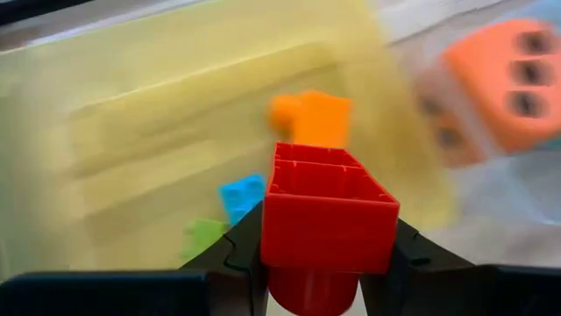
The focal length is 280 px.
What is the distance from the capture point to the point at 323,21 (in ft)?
0.871

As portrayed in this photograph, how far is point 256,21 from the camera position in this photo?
0.261m

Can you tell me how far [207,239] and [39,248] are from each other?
0.129 metres

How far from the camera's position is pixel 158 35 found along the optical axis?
25.2cm

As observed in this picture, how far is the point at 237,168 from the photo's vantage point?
0.763 ft

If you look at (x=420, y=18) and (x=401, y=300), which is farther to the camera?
(x=420, y=18)

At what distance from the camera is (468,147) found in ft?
0.598

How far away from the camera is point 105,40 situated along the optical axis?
0.815ft

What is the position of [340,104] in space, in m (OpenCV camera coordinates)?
(0.044, -0.043, 0.217)

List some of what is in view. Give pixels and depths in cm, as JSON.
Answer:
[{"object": "red block", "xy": [329, 215], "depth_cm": 6.7}, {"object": "yellow tray", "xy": [158, 132], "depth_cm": 23.5}]

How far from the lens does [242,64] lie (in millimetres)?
252

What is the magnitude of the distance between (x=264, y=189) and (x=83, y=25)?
0.721 feet

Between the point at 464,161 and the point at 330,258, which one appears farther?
the point at 464,161

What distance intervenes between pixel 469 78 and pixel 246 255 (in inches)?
7.00

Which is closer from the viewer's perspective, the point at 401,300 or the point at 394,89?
the point at 401,300

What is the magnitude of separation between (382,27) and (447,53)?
106 mm

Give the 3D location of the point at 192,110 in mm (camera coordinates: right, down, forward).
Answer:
(-77, -43, 240)

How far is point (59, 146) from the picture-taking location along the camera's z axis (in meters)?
0.227
